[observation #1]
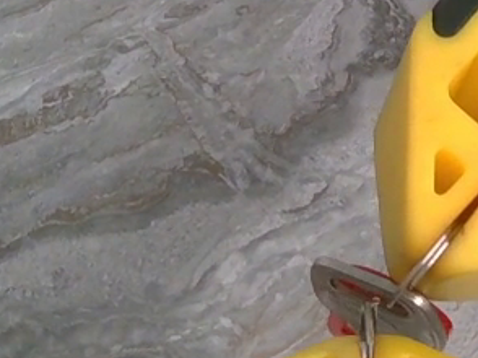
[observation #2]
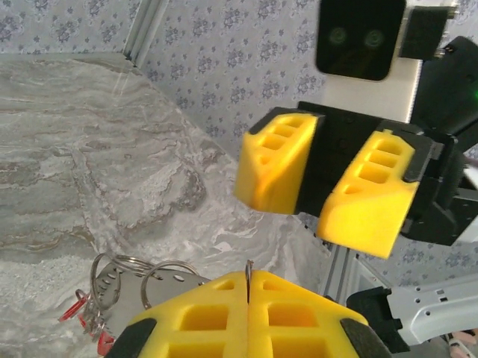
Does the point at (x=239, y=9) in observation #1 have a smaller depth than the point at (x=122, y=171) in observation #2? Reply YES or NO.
NO.
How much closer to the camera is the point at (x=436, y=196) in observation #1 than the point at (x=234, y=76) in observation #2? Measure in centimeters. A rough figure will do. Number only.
63
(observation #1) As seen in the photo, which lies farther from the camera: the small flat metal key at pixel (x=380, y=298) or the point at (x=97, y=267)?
point at (x=97, y=267)
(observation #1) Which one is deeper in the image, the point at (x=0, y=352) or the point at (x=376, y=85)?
point at (x=376, y=85)
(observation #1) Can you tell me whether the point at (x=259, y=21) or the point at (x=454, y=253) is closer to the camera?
point at (x=454, y=253)
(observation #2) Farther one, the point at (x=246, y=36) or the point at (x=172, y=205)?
point at (x=246, y=36)
